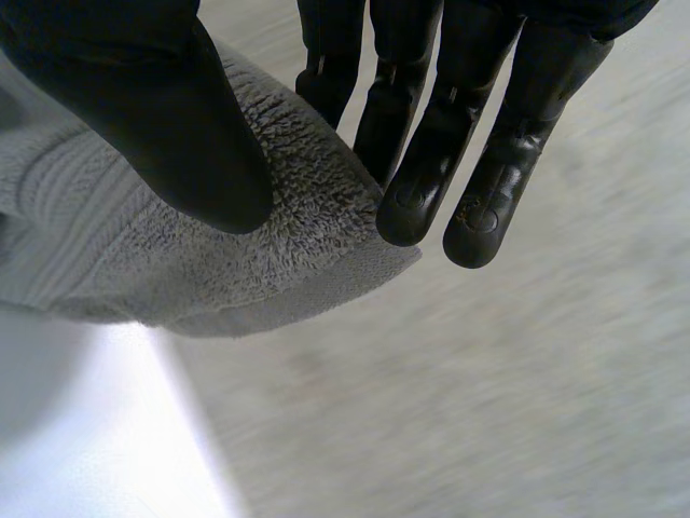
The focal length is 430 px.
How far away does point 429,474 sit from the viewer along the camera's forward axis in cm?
53.1

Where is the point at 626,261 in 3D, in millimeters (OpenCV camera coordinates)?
(369, 8, 543)

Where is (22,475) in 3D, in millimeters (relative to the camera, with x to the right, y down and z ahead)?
(-234, 161, 309)

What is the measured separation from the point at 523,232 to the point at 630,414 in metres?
0.27

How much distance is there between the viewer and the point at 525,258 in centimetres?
54.0

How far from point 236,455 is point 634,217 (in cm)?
59.1

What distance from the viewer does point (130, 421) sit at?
0.47 metres

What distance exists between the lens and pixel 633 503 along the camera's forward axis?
0.53m

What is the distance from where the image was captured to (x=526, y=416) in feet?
1.76

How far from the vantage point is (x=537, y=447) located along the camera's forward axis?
0.54 metres

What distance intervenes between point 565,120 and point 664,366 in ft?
1.12

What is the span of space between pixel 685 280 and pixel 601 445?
23.9 cm

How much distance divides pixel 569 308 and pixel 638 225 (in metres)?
0.14

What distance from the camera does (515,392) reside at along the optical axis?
0.54 metres

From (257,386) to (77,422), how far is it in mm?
199

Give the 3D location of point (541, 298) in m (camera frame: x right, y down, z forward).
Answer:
(0.256, 0.055, 0.540)

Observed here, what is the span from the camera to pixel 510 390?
0.54 meters

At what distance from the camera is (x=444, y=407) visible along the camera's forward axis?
0.53m
